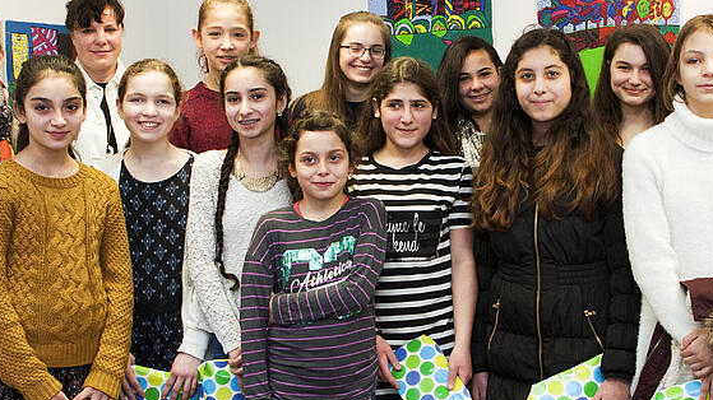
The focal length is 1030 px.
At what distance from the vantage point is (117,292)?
2761mm

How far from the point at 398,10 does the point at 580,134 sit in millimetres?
1788

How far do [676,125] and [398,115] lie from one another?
72 cm

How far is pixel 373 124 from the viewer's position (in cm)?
291

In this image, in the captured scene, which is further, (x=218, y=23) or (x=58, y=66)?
(x=218, y=23)

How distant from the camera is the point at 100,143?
3355mm

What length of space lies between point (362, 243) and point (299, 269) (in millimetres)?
173

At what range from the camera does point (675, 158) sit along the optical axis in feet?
7.98

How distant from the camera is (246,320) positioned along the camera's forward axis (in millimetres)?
2646

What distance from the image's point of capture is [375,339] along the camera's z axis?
8.80 ft

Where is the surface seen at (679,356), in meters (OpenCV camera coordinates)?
(0.76, 0.37, 2.38)

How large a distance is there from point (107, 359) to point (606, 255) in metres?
1.30

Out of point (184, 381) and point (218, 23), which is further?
point (218, 23)

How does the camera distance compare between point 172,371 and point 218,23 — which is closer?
point 172,371

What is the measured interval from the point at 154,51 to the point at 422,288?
253 cm

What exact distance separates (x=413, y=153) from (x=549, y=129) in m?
0.38

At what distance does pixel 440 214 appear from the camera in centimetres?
274

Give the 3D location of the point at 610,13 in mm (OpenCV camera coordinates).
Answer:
(943, -694, 3799)

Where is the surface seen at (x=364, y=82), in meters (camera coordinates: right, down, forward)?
(0.03, -0.36, 3.23)

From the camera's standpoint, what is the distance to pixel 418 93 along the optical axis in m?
2.73

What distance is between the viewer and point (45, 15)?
168 inches
